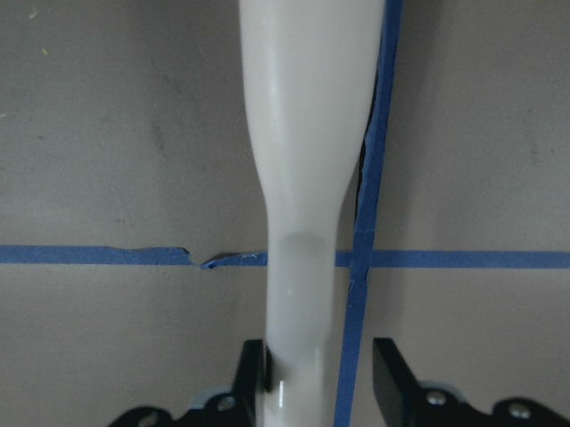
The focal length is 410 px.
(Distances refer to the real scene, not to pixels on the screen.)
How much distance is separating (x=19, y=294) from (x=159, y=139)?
0.371 ft

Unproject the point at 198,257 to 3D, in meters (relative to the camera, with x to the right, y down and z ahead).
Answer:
(-0.043, 0.021, 0.200)

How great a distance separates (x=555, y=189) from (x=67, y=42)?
216 mm

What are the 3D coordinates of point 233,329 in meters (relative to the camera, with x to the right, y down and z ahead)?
(-0.028, 0.061, 0.219)

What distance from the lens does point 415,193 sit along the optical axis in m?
0.19

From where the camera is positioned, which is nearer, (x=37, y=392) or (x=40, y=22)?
(x=40, y=22)

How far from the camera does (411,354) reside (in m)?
0.23

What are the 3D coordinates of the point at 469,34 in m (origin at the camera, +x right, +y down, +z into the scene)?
(0.071, -0.070, 0.159)

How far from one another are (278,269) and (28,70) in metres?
0.13

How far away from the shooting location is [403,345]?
0.739 feet

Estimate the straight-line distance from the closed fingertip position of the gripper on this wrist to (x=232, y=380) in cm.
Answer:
9.3

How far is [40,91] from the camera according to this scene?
166 mm

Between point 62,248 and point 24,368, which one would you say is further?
point 24,368

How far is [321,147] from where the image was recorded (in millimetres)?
129

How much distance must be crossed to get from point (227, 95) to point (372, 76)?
0.205 ft

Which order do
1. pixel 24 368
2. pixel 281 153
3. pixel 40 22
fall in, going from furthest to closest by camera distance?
pixel 24 368 → pixel 40 22 → pixel 281 153

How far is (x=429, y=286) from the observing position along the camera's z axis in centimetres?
20.9

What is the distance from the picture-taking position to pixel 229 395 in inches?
4.47

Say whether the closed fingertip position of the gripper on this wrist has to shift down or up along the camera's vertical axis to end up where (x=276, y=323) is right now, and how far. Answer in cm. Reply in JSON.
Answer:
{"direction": "up", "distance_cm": 1.9}

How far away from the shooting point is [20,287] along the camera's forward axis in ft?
0.68

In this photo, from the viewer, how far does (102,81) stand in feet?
0.54

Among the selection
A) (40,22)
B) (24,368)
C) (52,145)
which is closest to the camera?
(40,22)

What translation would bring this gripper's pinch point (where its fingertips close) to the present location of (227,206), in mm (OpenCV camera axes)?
(-39, -62, 29)

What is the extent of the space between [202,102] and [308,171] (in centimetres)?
6.4

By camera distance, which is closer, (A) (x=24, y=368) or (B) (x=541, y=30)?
(B) (x=541, y=30)

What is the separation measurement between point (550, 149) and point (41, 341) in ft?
0.88

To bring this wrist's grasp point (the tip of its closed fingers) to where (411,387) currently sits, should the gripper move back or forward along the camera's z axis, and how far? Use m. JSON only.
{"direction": "back", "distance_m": 0.042}
